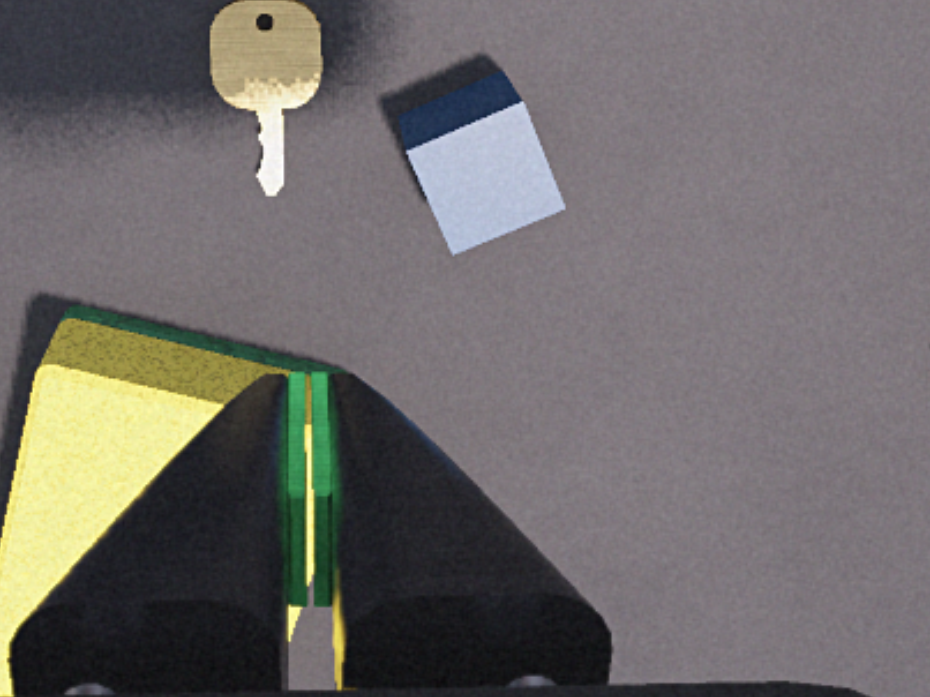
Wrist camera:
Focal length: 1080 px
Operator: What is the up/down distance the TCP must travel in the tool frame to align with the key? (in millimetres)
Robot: 20 mm up.
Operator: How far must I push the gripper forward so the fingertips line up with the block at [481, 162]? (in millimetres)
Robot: Roughly 89 mm.
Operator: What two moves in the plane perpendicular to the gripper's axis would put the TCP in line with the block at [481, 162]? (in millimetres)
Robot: 36 mm right / 6 mm up.
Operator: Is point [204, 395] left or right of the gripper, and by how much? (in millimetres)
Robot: 23 mm left.
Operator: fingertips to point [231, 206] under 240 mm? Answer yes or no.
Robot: Yes.
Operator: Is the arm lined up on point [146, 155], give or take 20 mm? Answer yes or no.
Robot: No.
